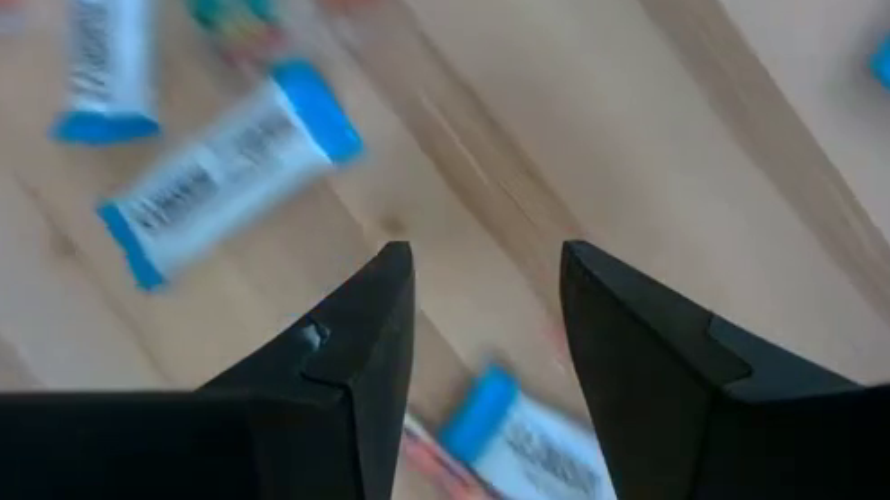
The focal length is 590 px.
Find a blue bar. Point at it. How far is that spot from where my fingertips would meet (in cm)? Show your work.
Where the fingertips would meet: at (504, 272), depth ≈ 10.9 cm
Blue bar: at (225, 177), depth ≈ 18.6 cm
Forward = object depth - fingertip depth = 18.6 - 10.9 = 7.7 cm
Right of the fingertips ≈ -8.1 cm
Down from the fingertips ≈ -1.7 cm
Distance = √(forward² + right² + down²) = √(7.7² + (-8.1)² + (-1.7)²) = 11.3 cm
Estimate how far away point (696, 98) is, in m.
0.179
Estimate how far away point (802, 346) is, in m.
0.185
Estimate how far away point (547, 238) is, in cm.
18.9
